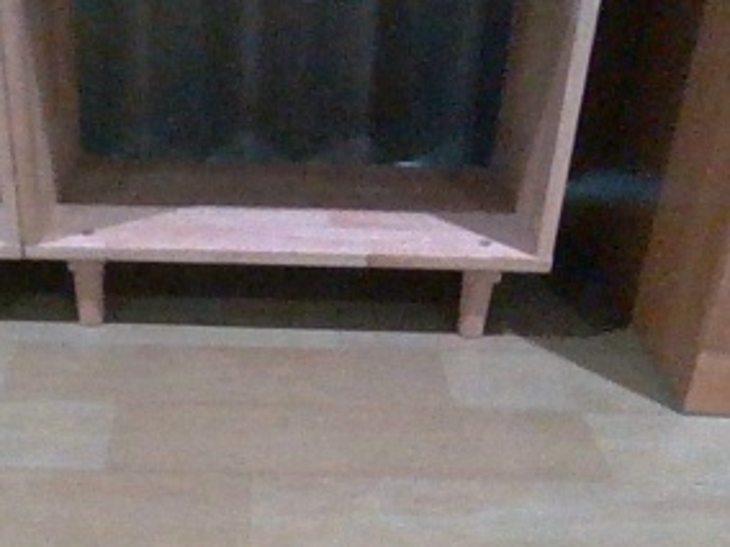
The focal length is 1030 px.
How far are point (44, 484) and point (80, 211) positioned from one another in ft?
1.383

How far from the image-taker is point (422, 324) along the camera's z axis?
4.024 feet

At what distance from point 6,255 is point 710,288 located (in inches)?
29.20

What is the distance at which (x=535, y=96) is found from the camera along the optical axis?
1.184 meters

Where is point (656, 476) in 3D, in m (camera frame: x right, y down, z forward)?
(0.271, 0.193, 0.997)

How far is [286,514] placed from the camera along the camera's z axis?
90.2cm

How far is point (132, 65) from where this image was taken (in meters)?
1.384

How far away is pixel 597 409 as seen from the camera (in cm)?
109.1

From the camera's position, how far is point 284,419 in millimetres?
1030

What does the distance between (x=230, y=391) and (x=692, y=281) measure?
0.487m

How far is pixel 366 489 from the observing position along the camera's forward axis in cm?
94.3

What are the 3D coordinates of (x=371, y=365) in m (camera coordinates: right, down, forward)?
(0.005, 0.102, 1.134)

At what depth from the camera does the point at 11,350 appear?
3.609 ft

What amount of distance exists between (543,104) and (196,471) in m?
0.547

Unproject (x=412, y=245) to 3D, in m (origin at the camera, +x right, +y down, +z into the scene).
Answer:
(0.050, -0.030, 1.194)

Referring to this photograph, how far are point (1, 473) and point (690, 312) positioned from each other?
2.340 ft

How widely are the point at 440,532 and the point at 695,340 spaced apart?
37.0 cm

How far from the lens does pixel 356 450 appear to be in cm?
99.3
